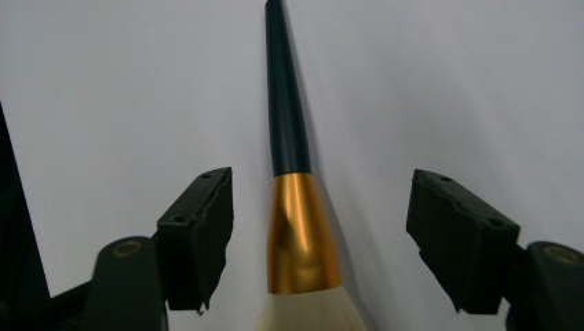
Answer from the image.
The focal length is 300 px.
Prompt: Camera-to-surface at (x=455, y=168) range?
A) 0.088 meters B) 0.230 meters C) 0.142 meters
Response: C)

Prompt: In this picture, how far from the camera is the surface at (x=390, y=271)?
A) 0.136 meters B) 0.068 meters
Response: A)

Prompt: In this image, is the surface at (x=127, y=144) over 0.32 meters away from the camera?
A) No B) Yes
Response: A)

Prompt: camera to the surface at (x=526, y=206) distance pls
A) 0.252 meters B) 0.138 meters C) 0.075 meters
Response: B)

Prompt: Need depth of the surface at (x=463, y=149) from the camera.
A) 0.143 meters B) 0.030 meters C) 0.065 meters D) 0.314 meters
Response: A)

Prompt: Range to the surface at (x=281, y=36)?
A) 0.298 meters B) 0.150 meters
Response: B)

Prompt: Calculate the distance from the surface at (x=281, y=36) to the surface at (x=526, y=206).
A) 0.142 meters B) 0.211 meters
Response: A)

